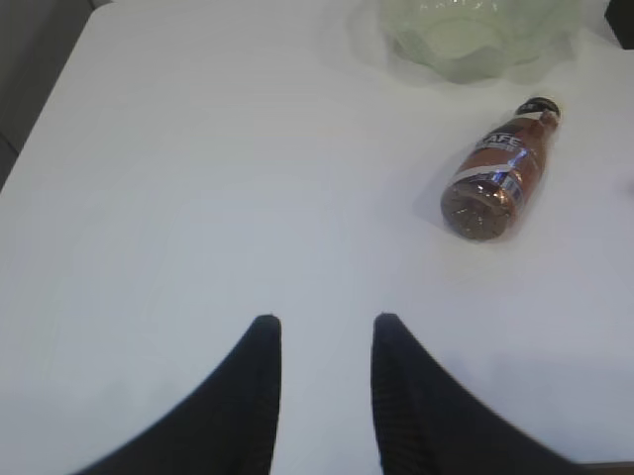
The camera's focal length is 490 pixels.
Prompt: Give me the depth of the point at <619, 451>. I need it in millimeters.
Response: 299 mm

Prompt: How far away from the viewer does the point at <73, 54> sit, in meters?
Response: 0.584 m

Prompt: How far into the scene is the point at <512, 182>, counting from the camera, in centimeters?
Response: 36.0 cm

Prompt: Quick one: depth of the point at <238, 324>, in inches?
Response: 14.3 in

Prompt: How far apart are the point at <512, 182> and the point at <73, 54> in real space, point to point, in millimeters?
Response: 516 mm

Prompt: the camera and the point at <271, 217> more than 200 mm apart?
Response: Yes

